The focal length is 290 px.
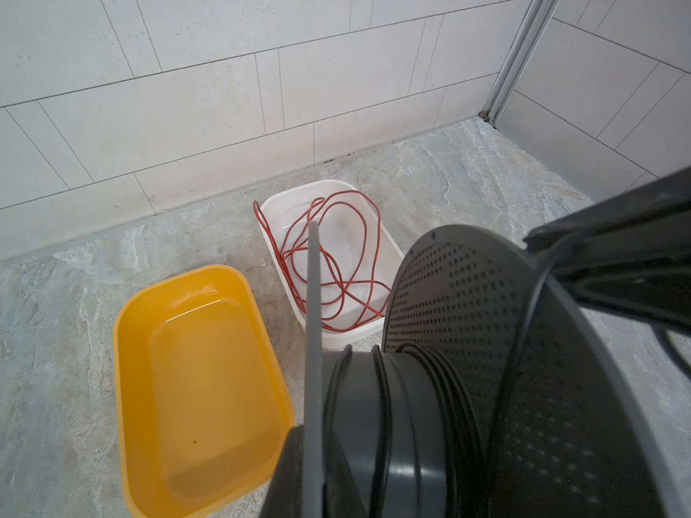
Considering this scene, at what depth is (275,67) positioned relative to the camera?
1.523ft

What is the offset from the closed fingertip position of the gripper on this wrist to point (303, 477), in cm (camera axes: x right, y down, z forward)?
(0.5, -1.3, -3.2)

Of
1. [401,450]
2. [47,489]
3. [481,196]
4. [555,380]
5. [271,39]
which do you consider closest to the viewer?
[555,380]

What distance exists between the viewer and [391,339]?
190 millimetres

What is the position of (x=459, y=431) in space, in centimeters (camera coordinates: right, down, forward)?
(3.9, 5.7, 10.5)

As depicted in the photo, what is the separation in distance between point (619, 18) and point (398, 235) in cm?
48.6

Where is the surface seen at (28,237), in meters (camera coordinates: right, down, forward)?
(-0.533, -0.037, 0.419)

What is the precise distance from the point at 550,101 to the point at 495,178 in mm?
211

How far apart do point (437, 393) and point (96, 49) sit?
1.655 ft

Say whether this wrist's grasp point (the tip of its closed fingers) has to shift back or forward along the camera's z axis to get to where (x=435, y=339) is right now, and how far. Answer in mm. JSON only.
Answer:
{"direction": "forward", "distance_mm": 48}

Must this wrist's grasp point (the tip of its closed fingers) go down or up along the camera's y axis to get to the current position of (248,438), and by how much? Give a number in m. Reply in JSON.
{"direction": "down", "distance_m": 0.136}

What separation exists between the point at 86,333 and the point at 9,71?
12.35 inches

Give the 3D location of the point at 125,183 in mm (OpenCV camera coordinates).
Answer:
(-374, -120, 451)

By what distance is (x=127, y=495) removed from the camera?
218 mm

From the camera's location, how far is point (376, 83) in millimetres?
580

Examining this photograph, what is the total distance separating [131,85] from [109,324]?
0.314 metres

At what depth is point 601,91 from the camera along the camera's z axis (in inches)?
24.02

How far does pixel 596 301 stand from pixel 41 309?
59.0 cm

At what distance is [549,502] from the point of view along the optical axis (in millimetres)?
77

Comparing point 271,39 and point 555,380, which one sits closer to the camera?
point 555,380

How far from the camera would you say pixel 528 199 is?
593mm

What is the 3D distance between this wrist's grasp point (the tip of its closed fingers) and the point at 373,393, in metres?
0.032

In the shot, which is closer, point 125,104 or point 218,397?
point 218,397

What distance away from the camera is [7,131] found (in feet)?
1.089

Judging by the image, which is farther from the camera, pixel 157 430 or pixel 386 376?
pixel 157 430

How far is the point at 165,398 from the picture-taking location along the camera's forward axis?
317 millimetres

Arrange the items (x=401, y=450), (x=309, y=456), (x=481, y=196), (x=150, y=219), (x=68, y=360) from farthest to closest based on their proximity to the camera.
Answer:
(x=481, y=196) > (x=150, y=219) > (x=68, y=360) > (x=401, y=450) > (x=309, y=456)
